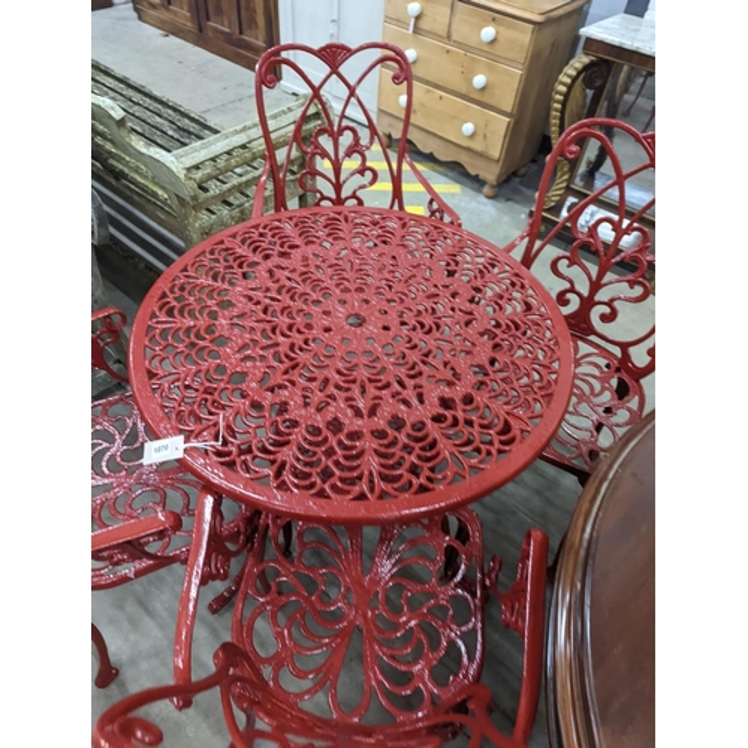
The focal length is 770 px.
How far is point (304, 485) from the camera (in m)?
0.98
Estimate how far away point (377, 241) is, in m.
1.31
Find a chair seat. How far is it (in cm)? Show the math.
Pixel: (367, 618)
Edge pixels: (232, 636), (483, 600)
Span in pixels = √((483 - 232)² + (636 - 600)²) = 254 px
Real span ≈ 36.6 cm
Distance from the camera = focal length · real span / span in pixels = 770 · 36.6 / 254 = 111.0 cm
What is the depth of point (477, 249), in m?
1.31
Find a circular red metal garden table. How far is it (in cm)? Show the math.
Pixel: (352, 365)
Edge pixels: (130, 350), (570, 377)
Span in pixels = √((570 - 130)² + (377 - 350)²) = 441 px
Real span ≈ 62.9 cm
Distance from the camera = focal length · real span / span in pixels = 770 · 62.9 / 441 = 109.8 cm
